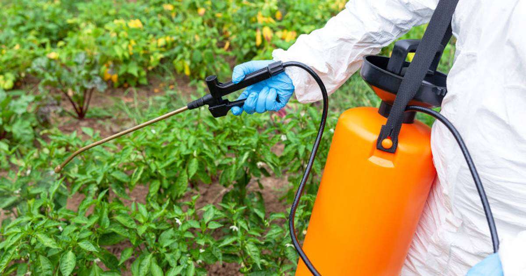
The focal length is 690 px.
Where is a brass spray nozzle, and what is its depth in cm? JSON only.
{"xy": [117, 136], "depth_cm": 126.6}
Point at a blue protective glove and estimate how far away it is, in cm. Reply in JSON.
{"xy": [262, 89], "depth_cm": 129.0}
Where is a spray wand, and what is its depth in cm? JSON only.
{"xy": [207, 99], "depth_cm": 125.4}
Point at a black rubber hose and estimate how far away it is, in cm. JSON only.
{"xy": [470, 170], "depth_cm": 106.5}
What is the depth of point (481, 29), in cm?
106.2
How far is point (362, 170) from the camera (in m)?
1.188
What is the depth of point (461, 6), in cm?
109.9
